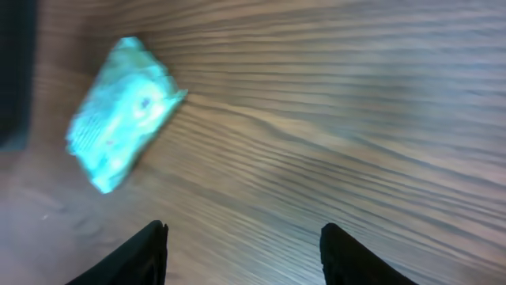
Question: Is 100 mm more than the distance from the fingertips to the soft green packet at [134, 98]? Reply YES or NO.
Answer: NO

